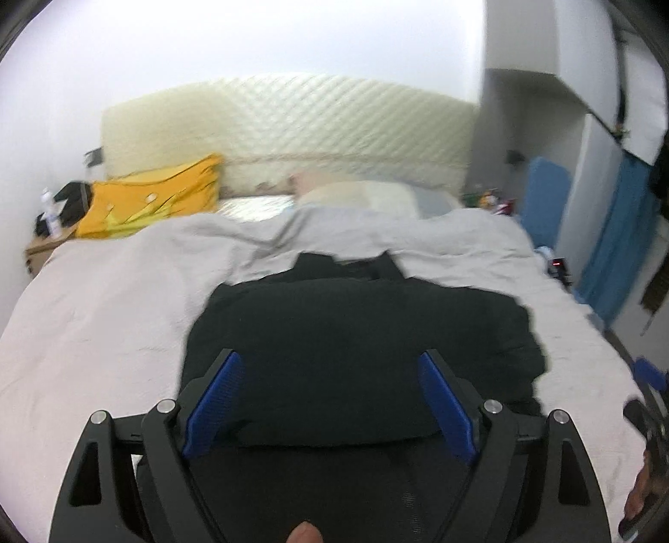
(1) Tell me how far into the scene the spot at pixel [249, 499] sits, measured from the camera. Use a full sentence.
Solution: In this image, the depth of the spot at pixel [249, 499] is roughly 17.9 centimeters.
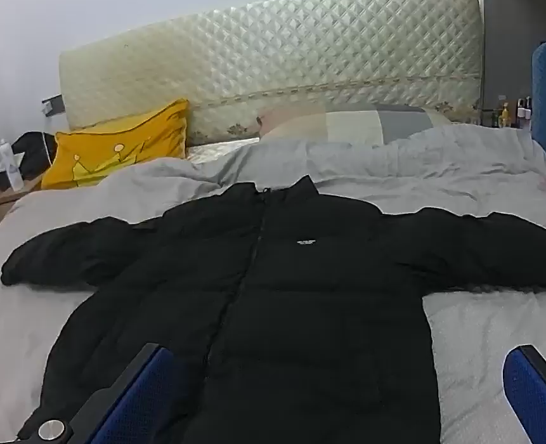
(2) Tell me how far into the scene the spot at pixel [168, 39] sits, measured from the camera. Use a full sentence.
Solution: In this image, the depth of the spot at pixel [168, 39] is roughly 138.2 centimeters.
